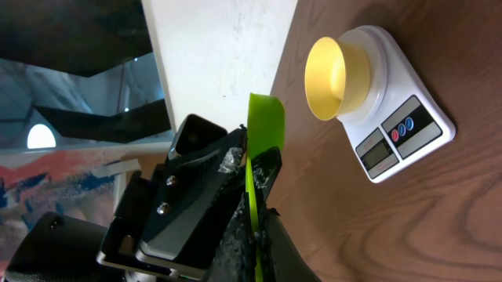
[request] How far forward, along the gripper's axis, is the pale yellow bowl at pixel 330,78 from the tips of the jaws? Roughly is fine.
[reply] About 346mm
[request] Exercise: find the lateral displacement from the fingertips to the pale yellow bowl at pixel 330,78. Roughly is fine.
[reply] Right 131mm
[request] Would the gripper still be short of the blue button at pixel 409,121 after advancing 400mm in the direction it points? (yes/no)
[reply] No
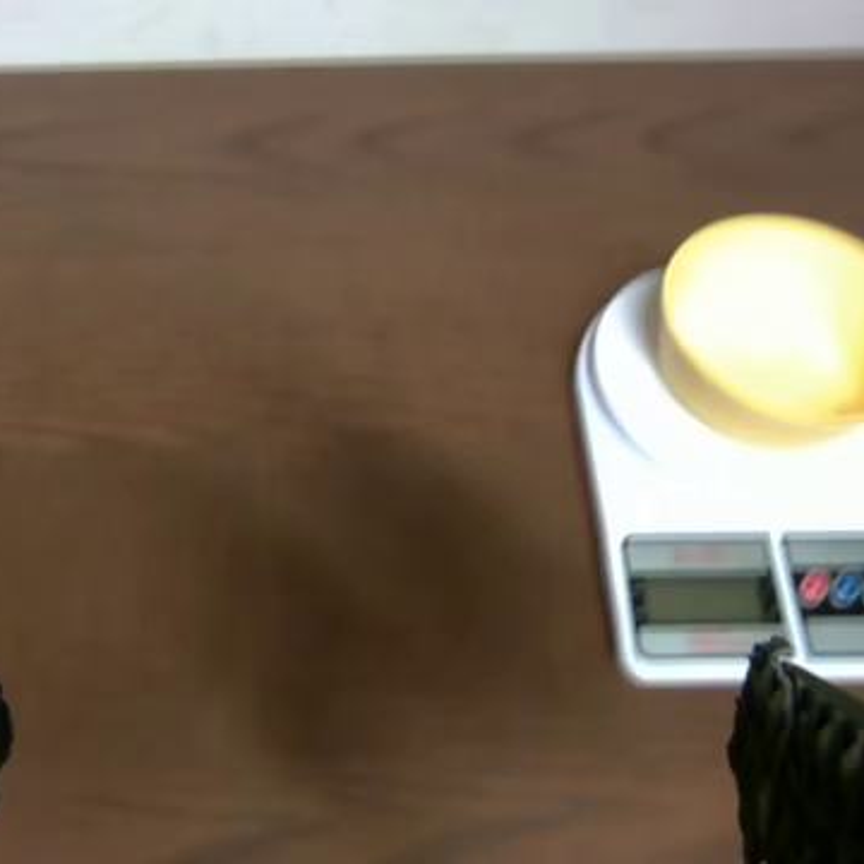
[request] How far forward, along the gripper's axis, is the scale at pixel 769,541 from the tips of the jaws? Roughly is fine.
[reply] About 227mm
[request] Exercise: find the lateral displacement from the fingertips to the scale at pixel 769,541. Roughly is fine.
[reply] Right 181mm
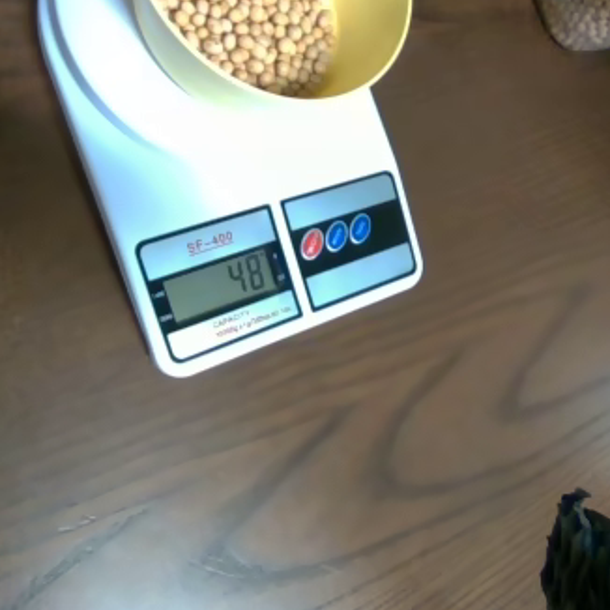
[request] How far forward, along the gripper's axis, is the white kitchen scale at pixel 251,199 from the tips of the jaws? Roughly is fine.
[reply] About 209mm
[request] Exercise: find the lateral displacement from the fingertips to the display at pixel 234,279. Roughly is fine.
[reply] Left 15mm
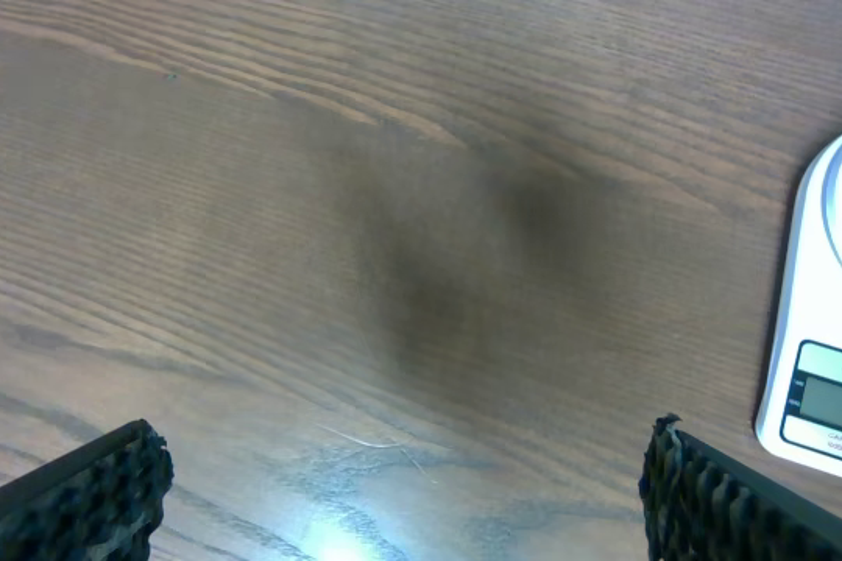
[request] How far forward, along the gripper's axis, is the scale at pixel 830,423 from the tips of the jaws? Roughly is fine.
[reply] About 129mm
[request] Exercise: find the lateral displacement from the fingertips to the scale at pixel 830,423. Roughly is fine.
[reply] Right 217mm
